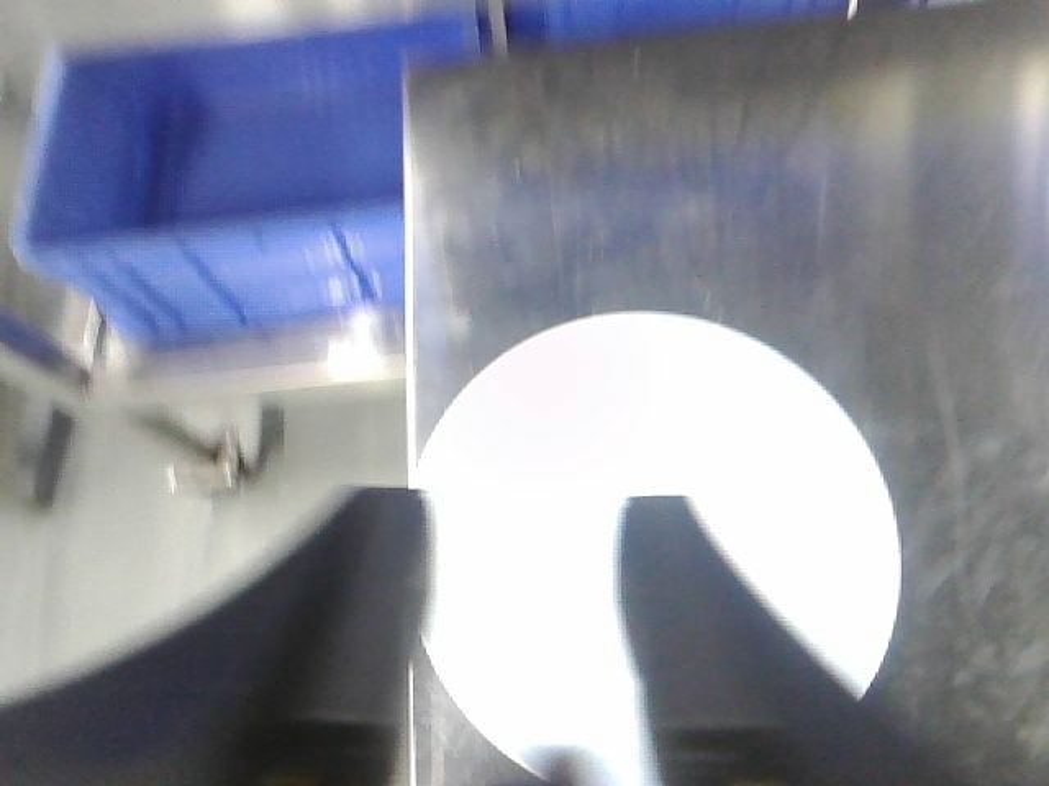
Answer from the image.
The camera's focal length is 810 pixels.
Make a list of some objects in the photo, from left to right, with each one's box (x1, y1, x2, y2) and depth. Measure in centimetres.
blue plastic crate: [13, 15, 480, 346], 94.1 cm
white round plate: [413, 313, 900, 784], 33.2 cm

